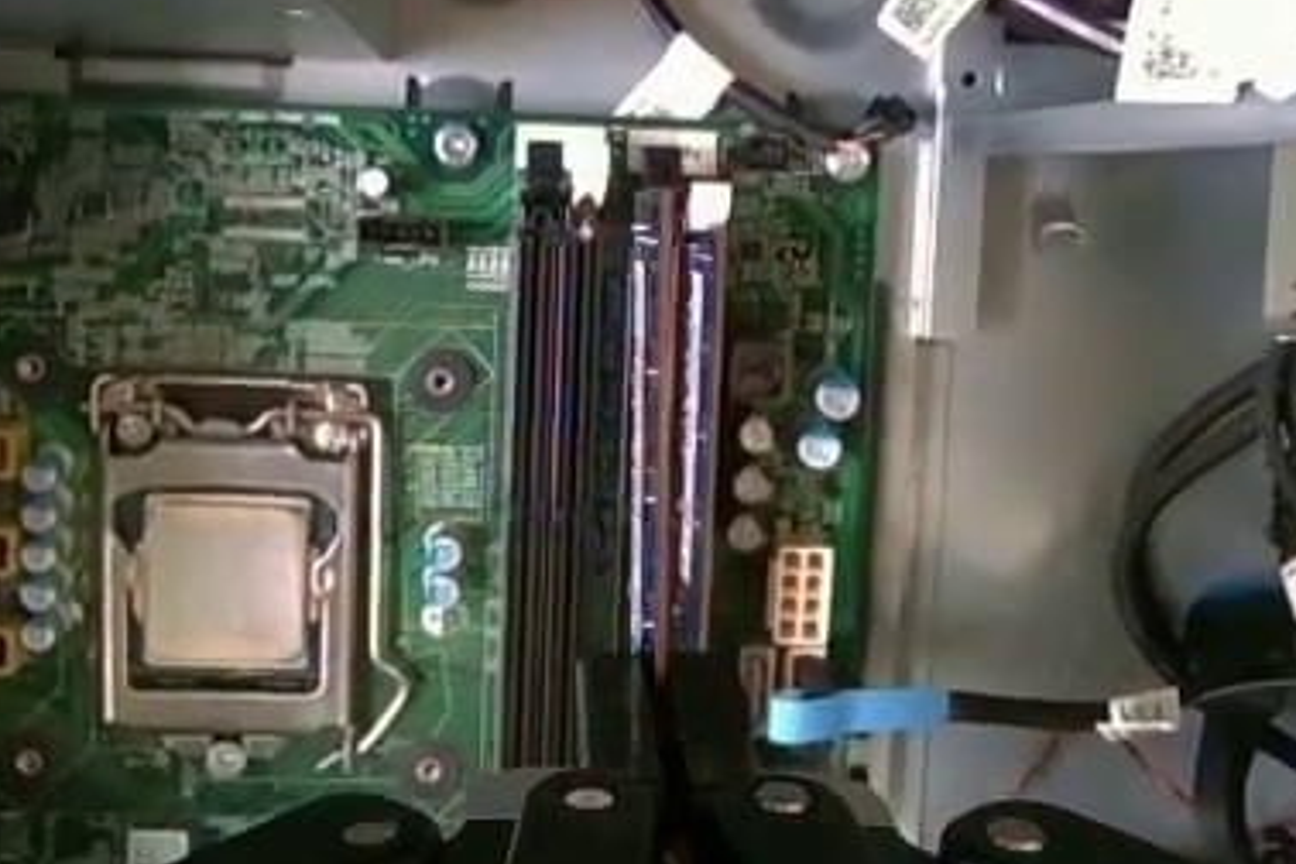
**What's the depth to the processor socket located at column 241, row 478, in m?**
0.248

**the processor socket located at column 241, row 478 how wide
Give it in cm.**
4.9

